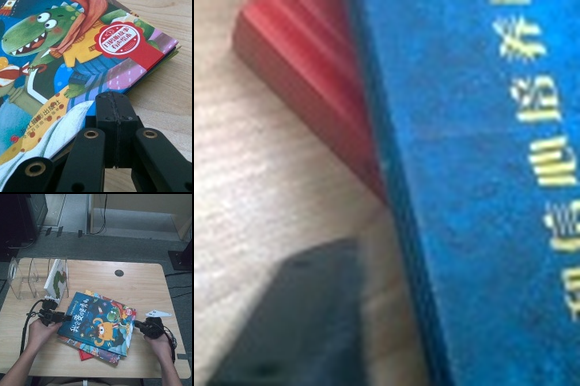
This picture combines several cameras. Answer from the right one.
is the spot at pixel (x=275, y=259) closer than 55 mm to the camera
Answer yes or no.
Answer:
No.
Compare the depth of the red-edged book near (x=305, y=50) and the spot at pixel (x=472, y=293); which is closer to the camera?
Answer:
The spot at pixel (x=472, y=293).
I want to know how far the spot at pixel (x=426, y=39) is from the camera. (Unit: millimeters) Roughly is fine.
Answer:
105 mm.
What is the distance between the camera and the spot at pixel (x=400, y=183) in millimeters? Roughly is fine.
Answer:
100 mm.
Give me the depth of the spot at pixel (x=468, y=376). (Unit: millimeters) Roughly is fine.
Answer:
92 mm.
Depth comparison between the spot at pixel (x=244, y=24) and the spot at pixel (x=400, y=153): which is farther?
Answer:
The spot at pixel (x=244, y=24).
